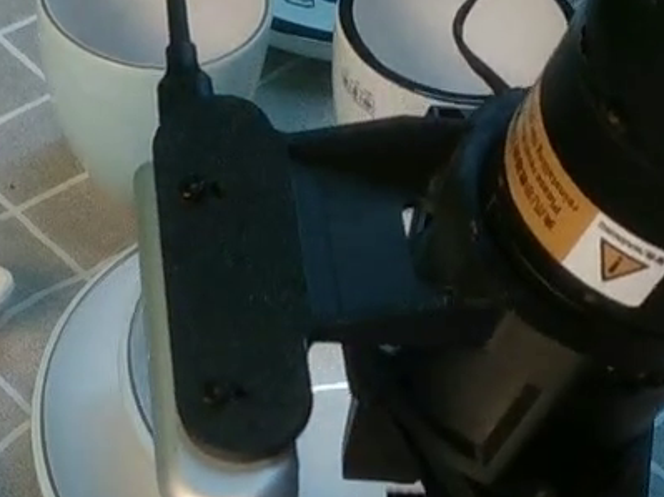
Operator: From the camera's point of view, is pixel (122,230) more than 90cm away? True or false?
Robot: False
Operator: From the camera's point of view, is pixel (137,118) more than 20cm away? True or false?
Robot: True
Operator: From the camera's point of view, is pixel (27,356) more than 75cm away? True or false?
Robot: False
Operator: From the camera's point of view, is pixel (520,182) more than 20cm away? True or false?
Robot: True
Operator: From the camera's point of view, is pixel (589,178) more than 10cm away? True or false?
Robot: True
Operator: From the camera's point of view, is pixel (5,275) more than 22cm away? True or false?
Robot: True
